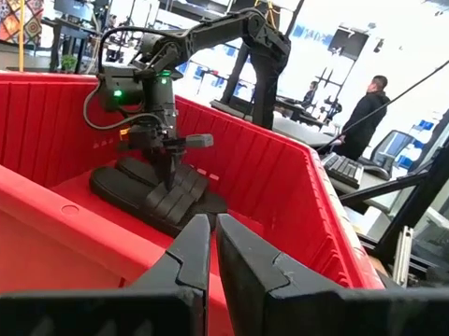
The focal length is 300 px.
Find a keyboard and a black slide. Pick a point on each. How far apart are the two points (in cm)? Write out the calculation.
Keyboard: pixel (343, 168), depth ≈ 115.8 cm
Black slide: pixel (165, 208), depth ≈ 53.1 cm
Difference across the image ≈ 65.3 cm
Depth difference = 115.8 − 53.1 = 62.7 cm
Total distance = √(difference across the image² + depth difference²) = √(65.3² + 62.7²) = 90.5 cm
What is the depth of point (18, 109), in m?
0.392
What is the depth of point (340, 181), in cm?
105.4
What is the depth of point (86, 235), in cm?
13.5
